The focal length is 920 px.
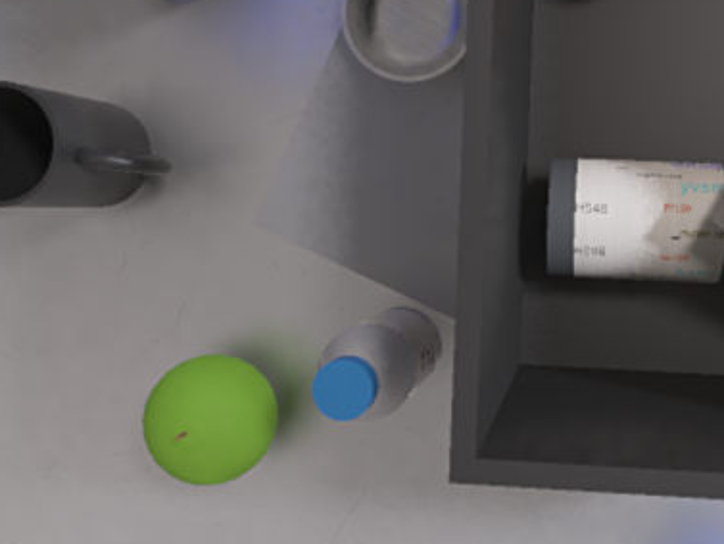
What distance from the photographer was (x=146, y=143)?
0.621 metres

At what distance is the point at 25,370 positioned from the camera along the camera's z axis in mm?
658

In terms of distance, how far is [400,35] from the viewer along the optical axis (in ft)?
1.885

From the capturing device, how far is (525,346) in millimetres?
571

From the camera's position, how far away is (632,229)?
484 mm
